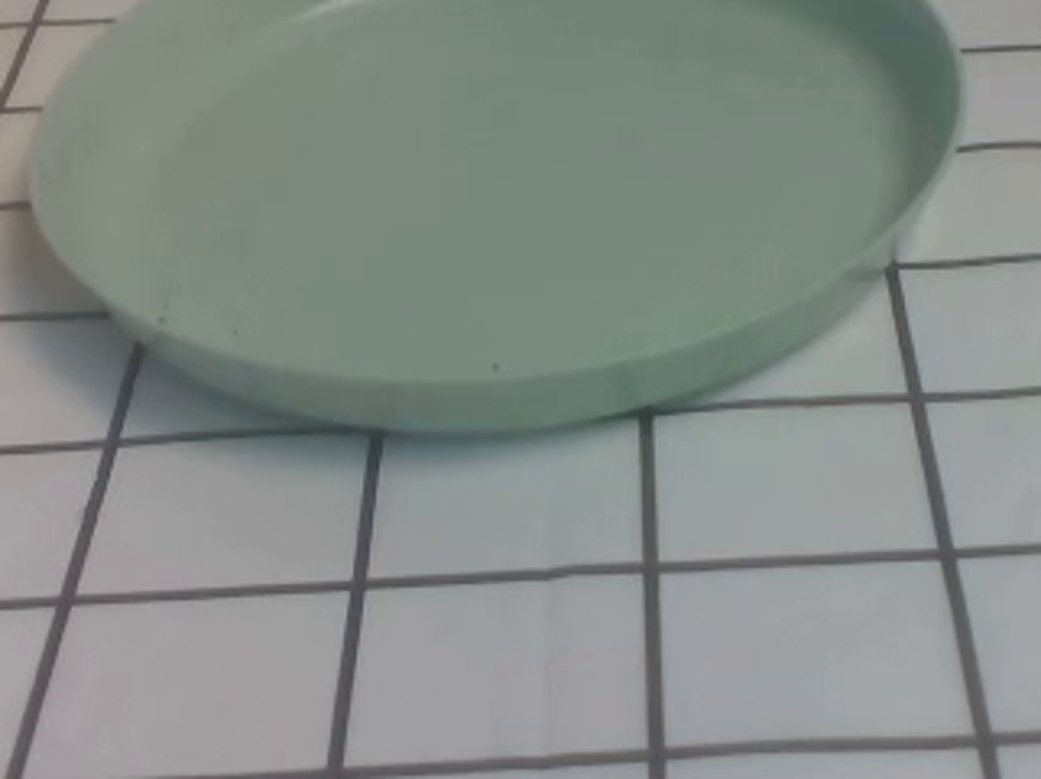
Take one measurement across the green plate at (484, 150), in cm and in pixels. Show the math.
Real size ≈ 18.2 cm
Edge pixels: (30, 160), (948, 160)
Size in the image = 948 − 30 = 918 px
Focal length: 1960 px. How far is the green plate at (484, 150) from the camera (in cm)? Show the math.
Distance from the camera = focal length × real size ÷ size in the image = 1960 × 18.2 ÷ 918 = 38.9 cm
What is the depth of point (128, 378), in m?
0.37
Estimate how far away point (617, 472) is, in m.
0.34
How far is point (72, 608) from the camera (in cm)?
32.0
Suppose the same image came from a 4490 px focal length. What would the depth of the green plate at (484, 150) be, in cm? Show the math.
Distance from the camera = focal length × real size ÷ size in the image = 4490 × 18.2 ÷ 918 = 89.0 cm
